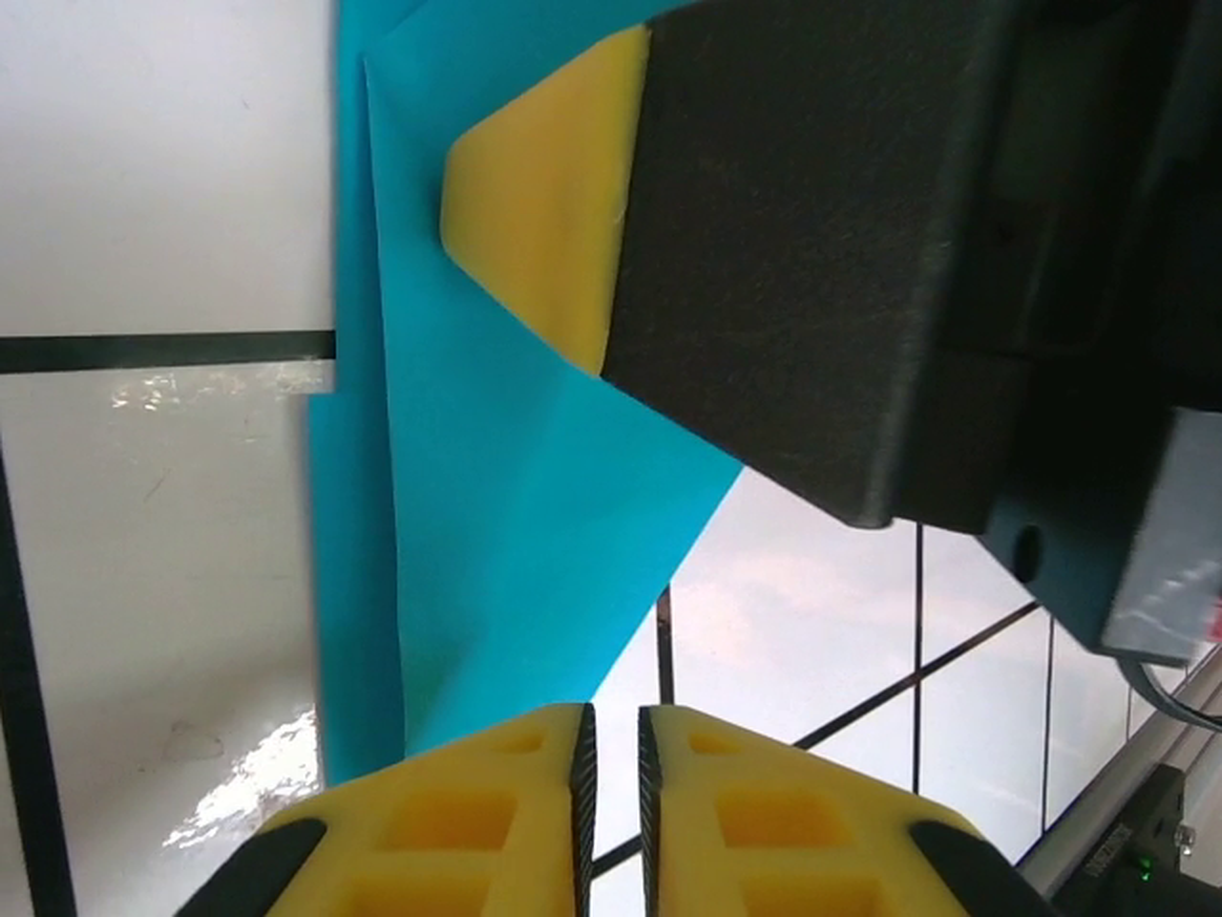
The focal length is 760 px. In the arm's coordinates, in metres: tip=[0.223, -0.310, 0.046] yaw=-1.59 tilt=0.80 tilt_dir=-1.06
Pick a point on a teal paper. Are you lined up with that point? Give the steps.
Teal paper: pixel (548, 501)
Where the gripper would land if lowered vertically: (466, 662)
Offset right in the image ≈ 0.016 m
Offset up in the image ≈ 0.024 m
Image right, in the arm's axes = (cos(yaw), sin(yaw)) = (cos(-1.59), sin(-1.59)) = (-0.019, -1.000)
Image up, in the arm's axes = (-sin(yaw), cos(yaw)) = (1.000, -0.019)
Move = offset right × image right + offset up × image up = 0.016 × (-0.019, -1.000) + 0.024 × (1.000, -0.019) = (0.024, -0.016) m
Goal = tip + move = (0.223, -0.310) + (0.024, -0.016) = (0.247, -0.326) m
Distance to move = √(0.024² + (-0.016)²) = 0.029 m
Lined up (within 0.02 m)? 0.029 ≥ 0.02, so no
